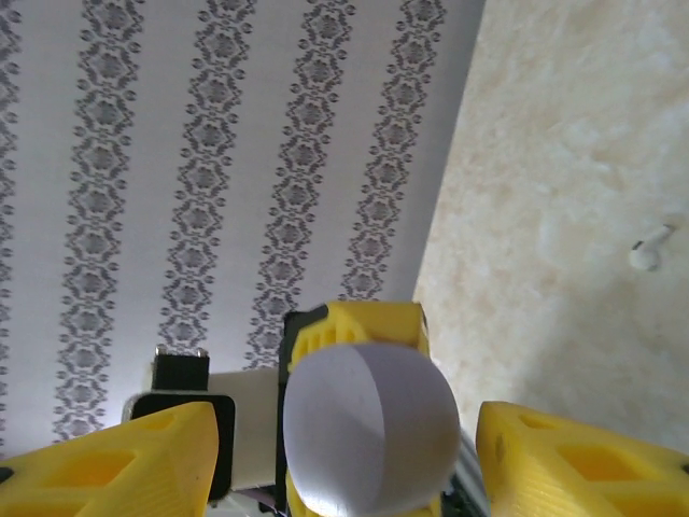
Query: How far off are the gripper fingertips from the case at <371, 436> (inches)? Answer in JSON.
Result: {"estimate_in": 0.3}
